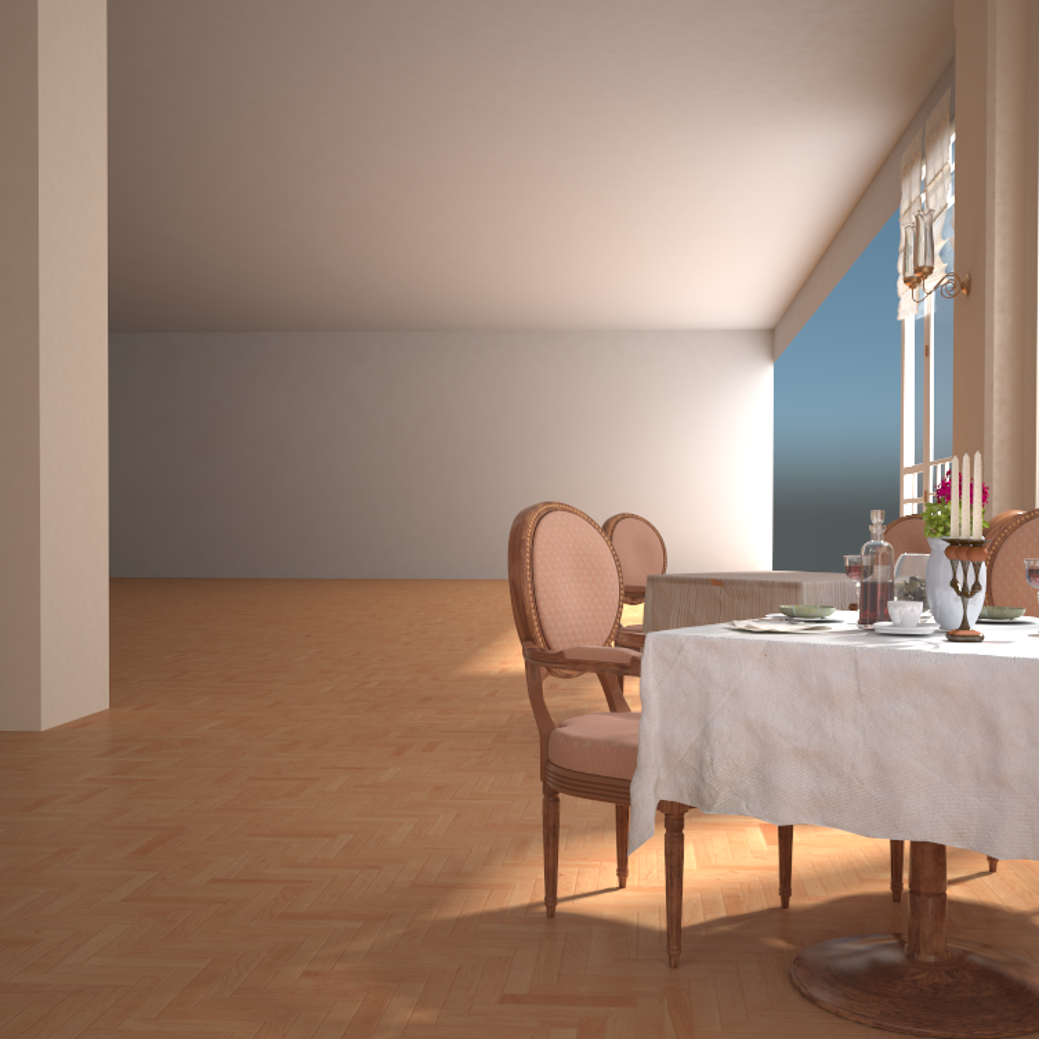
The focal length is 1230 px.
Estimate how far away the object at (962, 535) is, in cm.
209.0
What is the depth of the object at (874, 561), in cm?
230.8
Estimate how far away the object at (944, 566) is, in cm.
227.4
